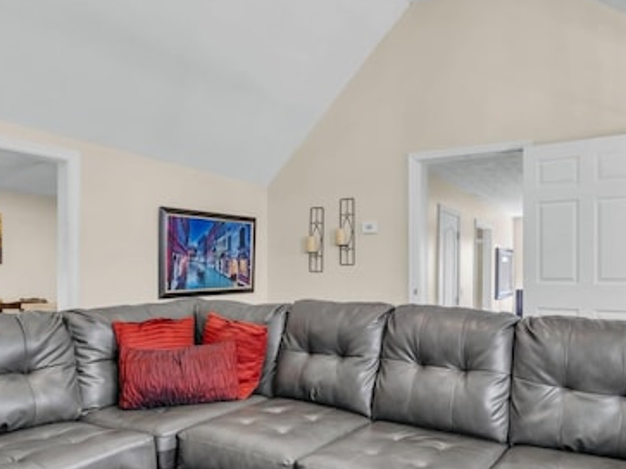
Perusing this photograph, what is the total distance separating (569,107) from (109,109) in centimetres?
324

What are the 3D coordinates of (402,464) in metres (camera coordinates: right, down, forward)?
(0.30, 0.77, 1.61)

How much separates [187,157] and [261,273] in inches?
50.8

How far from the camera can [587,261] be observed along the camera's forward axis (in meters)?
3.23

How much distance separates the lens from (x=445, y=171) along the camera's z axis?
5.59 m

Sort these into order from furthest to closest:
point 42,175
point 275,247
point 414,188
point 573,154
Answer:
point 42,175 > point 275,247 > point 414,188 > point 573,154

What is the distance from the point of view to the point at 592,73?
136 inches

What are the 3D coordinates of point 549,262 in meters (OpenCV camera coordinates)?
(1.68, 0.20, 3.40)

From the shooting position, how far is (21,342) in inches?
93.4

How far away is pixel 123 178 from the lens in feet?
13.8

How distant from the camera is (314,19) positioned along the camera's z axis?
161 inches

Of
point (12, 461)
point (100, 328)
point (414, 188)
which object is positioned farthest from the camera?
point (414, 188)

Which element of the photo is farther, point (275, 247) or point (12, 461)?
point (275, 247)

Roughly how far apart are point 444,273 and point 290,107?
97.6 inches

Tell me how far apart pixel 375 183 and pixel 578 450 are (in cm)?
313

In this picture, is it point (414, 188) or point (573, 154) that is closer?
point (573, 154)

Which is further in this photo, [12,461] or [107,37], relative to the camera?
[107,37]

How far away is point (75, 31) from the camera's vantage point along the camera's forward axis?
132 inches

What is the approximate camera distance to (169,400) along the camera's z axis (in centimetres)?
245

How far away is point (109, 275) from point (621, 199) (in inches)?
145

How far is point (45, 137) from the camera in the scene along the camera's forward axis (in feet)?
12.4

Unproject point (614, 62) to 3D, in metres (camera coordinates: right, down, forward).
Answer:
(2.09, -1.18, 3.36)

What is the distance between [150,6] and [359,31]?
170 centimetres
